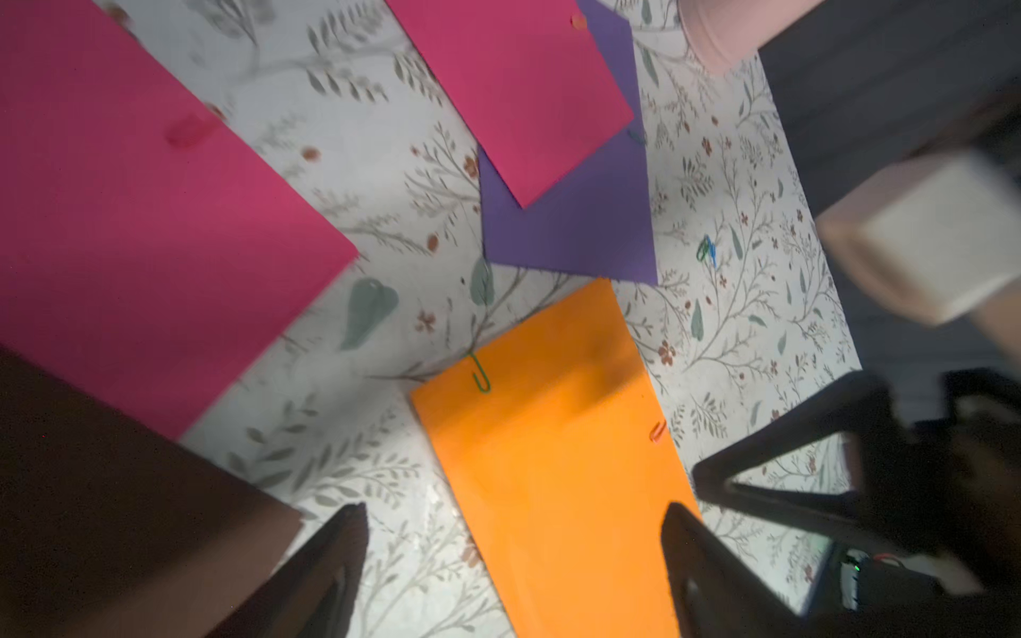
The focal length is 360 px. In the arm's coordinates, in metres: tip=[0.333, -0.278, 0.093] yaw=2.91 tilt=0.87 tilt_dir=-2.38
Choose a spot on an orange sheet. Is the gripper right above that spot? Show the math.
Orange sheet: pixel (552, 468)
Where the gripper would land: (417, 475)
Offset right in the picture ≈ 0.076 m
Offset up in the picture ≈ -0.004 m
Picture right, in the arm's axes = (cos(yaw), sin(yaw)) = (cos(2.91), sin(2.91)) = (-0.973, 0.230)
Picture up, in the arm's axes = (-sin(yaw), cos(yaw)) = (-0.230, -0.973)
Move = offset right · picture right + offset up · picture up = 0.076 · (-0.973, 0.230) + (-0.004) · (-0.230, -0.973) = (-0.073, 0.021) m
Goal = tip + move = (0.333, -0.278) + (-0.073, 0.021) = (0.260, -0.257) m
Length of the move = √((-0.073)² + 0.021²) = 0.076 m
Lined up (within 0.02 m)? 0.076 ≥ 0.02, so no
